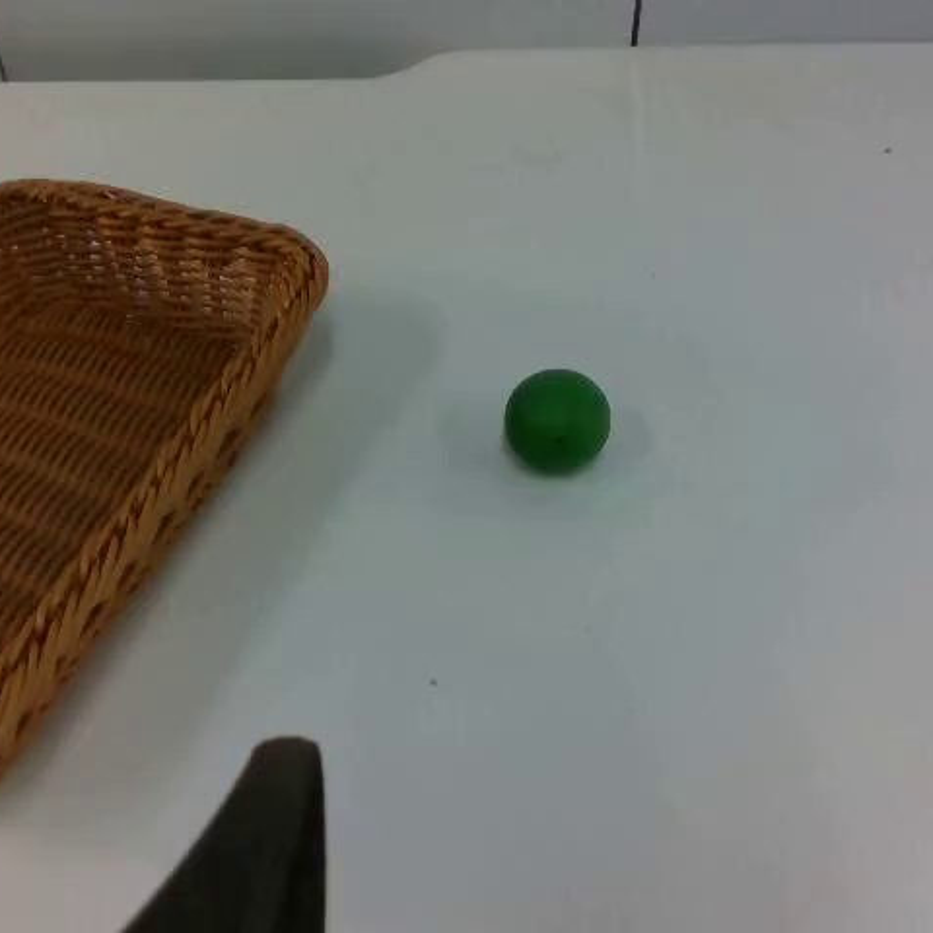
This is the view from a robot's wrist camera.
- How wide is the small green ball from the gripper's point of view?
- Approximately 1.7 inches
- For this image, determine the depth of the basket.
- Approximately 18.1 inches
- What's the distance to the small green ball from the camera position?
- Approximately 18.8 inches
